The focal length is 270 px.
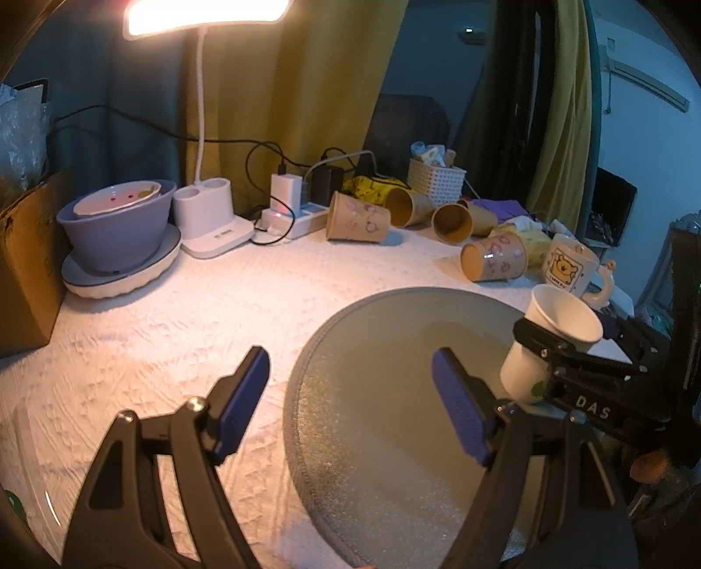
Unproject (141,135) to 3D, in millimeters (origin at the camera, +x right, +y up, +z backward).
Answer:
(-277, 198, -238)

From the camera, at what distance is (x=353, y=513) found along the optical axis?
10.6 centimetres

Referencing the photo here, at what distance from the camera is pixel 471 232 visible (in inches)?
16.60

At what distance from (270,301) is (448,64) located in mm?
980

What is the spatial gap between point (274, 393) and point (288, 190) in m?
0.289

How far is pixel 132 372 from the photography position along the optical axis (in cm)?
15.0

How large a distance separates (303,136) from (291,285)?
256 mm

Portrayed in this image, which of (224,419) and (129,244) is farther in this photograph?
(129,244)

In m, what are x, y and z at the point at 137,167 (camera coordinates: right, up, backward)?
(-0.294, 0.162, -0.263)

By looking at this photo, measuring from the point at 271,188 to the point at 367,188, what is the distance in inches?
7.30

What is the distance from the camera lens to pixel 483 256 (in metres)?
0.313

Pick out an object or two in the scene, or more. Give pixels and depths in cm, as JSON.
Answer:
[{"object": "plate", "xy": [120, 284], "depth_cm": 19.9}]

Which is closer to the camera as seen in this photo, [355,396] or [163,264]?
[355,396]

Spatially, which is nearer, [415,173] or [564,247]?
[564,247]

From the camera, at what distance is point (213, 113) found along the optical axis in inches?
10.53

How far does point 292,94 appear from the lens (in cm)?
33.0

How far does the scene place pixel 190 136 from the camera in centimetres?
26.9

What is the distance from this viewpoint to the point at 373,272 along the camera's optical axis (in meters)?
0.333
